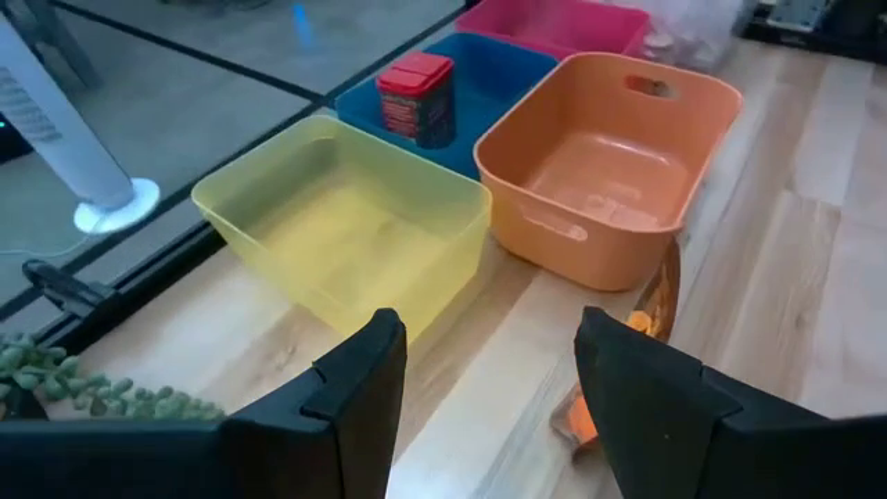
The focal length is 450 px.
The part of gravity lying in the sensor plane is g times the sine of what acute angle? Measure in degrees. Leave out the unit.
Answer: 42
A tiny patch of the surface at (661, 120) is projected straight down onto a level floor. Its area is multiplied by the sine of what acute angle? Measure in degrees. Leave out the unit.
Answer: 7
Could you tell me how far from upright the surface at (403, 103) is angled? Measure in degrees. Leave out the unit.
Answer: 9
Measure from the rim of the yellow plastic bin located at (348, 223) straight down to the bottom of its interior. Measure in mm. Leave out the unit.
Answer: 64
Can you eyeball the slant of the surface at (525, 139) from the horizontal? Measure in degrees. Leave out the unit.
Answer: 83
